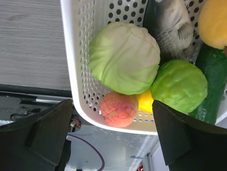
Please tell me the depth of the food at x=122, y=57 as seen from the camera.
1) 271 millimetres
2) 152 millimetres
2)
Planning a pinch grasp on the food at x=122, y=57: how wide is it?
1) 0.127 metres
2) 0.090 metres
2)
